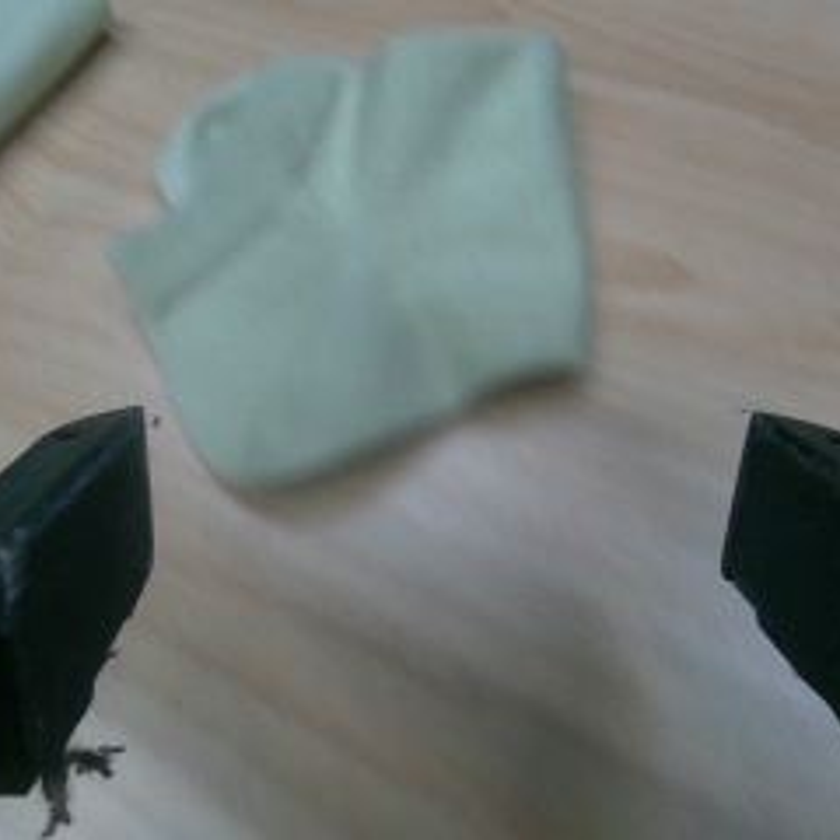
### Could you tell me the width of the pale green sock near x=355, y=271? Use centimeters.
About 10.4 cm.

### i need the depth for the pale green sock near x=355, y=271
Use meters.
About 0.165 m.

